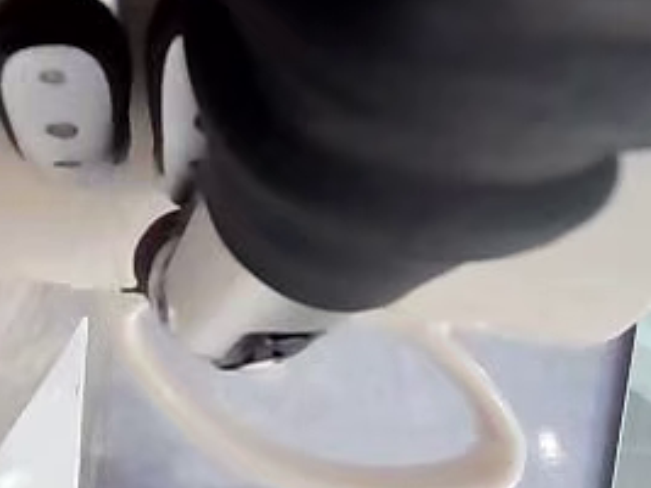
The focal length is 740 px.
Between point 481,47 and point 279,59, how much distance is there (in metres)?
0.018

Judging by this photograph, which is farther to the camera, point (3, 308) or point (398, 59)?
point (3, 308)

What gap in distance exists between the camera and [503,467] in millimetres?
237

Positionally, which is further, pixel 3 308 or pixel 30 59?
pixel 3 308

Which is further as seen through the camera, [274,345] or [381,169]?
[274,345]

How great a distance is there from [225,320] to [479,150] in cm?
4.6

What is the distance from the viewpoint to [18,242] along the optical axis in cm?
14.0

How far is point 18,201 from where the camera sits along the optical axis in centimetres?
13.6

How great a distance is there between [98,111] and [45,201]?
0.044 m

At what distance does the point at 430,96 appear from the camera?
0.225 feet

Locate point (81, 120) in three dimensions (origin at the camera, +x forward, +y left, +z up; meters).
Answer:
(0.103, 0.036, 0.018)

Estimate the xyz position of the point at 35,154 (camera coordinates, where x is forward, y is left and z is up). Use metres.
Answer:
(0.108, 0.045, 0.014)

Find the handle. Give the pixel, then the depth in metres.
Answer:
[345, 484], 0.246 metres

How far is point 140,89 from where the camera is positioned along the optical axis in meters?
0.132

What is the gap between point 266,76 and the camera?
74 mm

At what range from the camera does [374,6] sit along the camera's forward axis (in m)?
0.062

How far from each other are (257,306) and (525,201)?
0.124ft

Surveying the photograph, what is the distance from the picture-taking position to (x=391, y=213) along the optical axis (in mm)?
82
